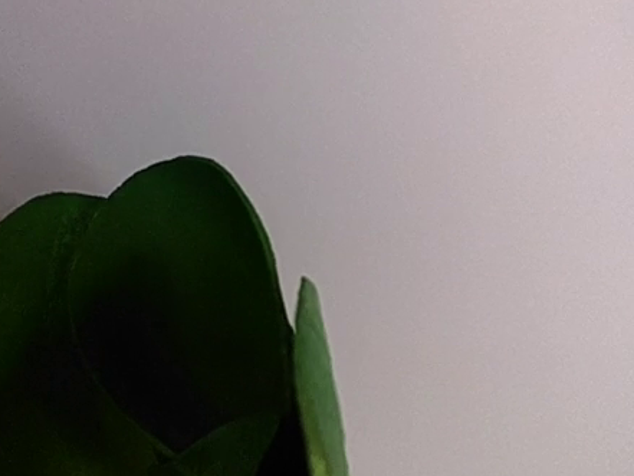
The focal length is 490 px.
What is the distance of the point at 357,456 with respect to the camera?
21.19 inches

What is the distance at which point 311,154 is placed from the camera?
1.195ft

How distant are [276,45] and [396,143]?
115mm

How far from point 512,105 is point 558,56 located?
56 millimetres

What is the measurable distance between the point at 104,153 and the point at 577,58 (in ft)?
1.25

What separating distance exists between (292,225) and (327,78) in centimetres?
12.1

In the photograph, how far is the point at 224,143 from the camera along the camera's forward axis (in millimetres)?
356

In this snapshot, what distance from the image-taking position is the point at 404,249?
0.41 metres

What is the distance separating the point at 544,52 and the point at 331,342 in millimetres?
316

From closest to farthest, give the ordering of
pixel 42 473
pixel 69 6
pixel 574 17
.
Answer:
pixel 42 473 → pixel 69 6 → pixel 574 17

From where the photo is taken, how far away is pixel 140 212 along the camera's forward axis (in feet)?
0.39

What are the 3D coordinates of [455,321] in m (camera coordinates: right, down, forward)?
(0.132, 0.078, 0.447)

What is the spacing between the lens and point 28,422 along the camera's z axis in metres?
0.13

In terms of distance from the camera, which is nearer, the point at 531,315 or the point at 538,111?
the point at 538,111

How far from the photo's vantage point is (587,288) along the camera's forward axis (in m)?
0.44

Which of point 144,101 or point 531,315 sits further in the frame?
point 531,315

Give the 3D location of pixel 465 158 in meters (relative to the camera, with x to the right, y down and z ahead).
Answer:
(0.118, -0.063, 0.371)

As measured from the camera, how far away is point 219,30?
0.32 m

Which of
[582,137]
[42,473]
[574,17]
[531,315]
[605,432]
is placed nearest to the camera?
[42,473]

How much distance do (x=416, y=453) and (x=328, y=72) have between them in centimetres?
44.7

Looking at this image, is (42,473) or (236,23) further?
(236,23)

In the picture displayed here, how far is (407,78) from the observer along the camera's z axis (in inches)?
13.38

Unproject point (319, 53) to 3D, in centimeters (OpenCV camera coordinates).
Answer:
(0.3, -13.1, 32.9)
